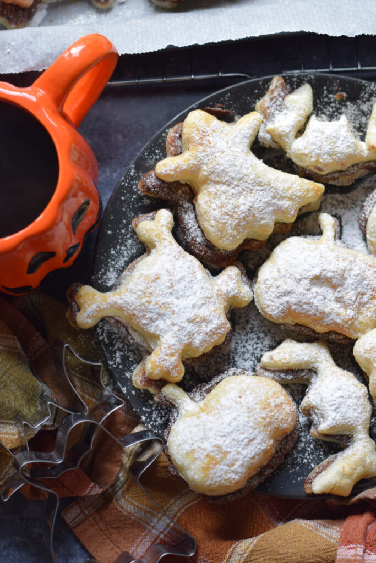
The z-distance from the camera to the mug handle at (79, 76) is 421 mm.
